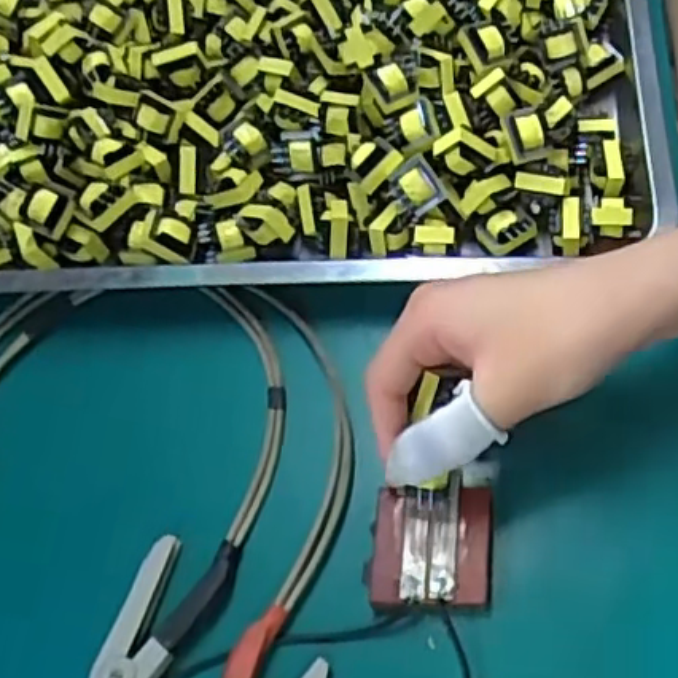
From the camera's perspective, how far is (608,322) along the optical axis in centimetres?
32.6

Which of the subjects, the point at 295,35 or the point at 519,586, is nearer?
the point at 519,586

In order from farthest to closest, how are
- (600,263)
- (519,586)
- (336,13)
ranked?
(336,13), (519,586), (600,263)

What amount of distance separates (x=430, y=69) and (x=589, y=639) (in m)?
0.28

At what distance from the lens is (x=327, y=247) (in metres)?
0.43

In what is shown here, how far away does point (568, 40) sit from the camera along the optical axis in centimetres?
44.0

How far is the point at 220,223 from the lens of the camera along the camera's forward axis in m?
0.45

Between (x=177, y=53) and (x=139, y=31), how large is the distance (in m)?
0.05

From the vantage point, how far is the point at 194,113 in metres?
0.48

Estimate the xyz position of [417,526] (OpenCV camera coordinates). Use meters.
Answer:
(0.034, 0.078, 0.374)

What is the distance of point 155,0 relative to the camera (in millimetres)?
521

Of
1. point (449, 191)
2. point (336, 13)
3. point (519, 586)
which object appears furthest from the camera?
point (336, 13)

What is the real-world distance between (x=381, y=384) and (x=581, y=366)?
8.4 centimetres

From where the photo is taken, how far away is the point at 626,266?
1.084 ft

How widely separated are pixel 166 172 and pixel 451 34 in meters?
0.17

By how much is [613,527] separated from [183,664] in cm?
18.7

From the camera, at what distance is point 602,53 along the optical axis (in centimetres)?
45.4

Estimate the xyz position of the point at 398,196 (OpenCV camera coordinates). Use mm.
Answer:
(29, -68, 420)

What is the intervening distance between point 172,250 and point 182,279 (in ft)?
0.05

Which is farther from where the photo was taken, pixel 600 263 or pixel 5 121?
pixel 5 121

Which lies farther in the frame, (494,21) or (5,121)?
(5,121)

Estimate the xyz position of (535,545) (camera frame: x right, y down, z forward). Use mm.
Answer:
(85, 88, 378)

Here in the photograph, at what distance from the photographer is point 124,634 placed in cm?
38.8
